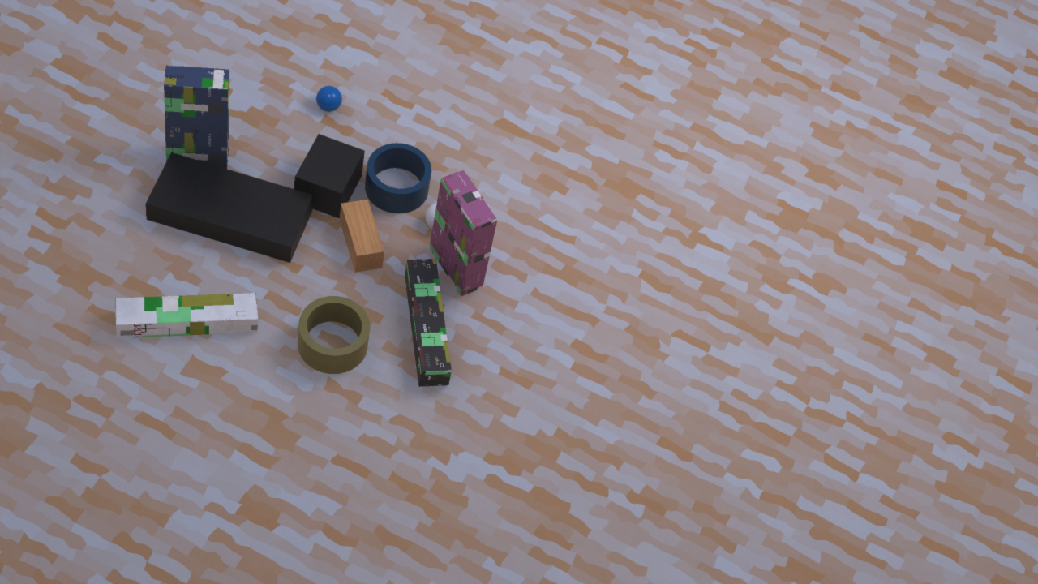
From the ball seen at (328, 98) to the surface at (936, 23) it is 3.5 feet.
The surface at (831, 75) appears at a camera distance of 9.8 feet.
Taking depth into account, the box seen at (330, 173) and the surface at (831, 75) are 2.9 feet apart.
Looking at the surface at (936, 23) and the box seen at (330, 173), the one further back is the surface at (936, 23).
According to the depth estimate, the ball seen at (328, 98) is 9.0 feet from the camera.
